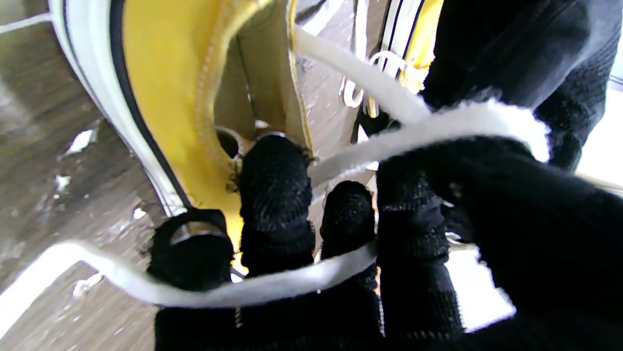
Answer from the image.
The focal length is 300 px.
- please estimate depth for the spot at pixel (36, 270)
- 12.0 cm
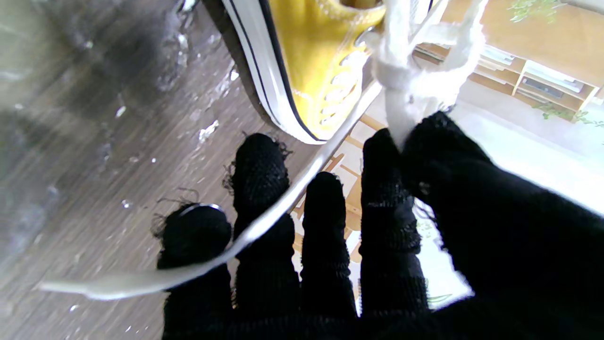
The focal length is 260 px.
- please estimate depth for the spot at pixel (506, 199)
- 5.5 cm
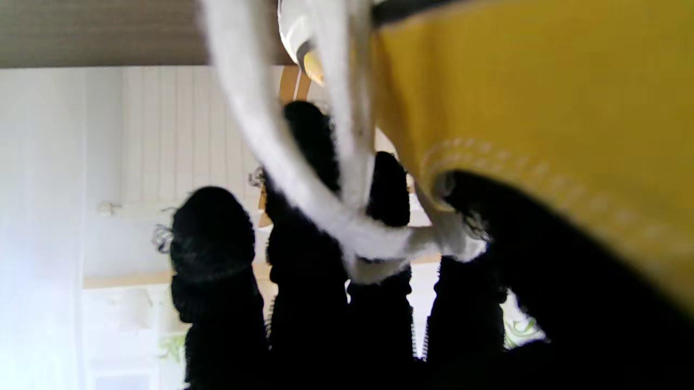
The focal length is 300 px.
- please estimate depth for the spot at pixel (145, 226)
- 23.6 cm
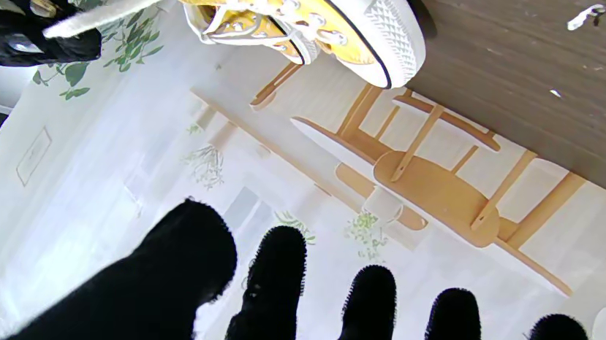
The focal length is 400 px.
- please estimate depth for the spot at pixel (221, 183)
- 61.7 cm
